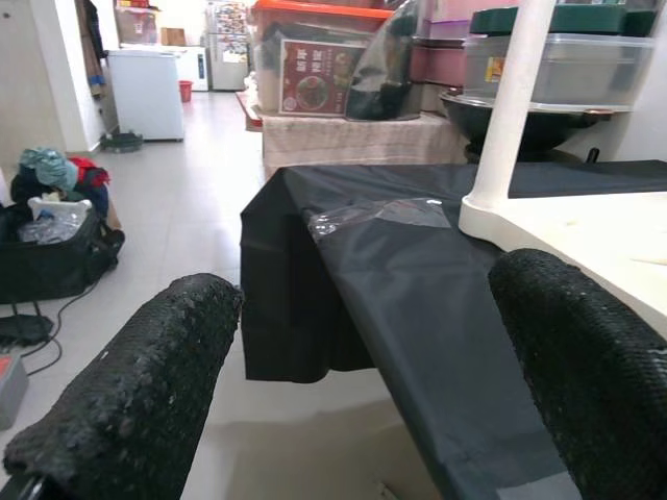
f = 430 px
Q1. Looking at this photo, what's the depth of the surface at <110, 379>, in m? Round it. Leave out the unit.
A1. 0.06

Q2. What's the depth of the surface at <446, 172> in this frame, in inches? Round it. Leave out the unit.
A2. 28

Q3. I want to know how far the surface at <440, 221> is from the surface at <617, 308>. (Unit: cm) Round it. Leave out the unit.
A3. 45

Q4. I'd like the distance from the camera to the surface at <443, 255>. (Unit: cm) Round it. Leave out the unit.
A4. 43

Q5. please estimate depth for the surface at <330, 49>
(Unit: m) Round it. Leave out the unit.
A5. 1.14

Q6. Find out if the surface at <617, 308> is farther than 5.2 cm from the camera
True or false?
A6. true

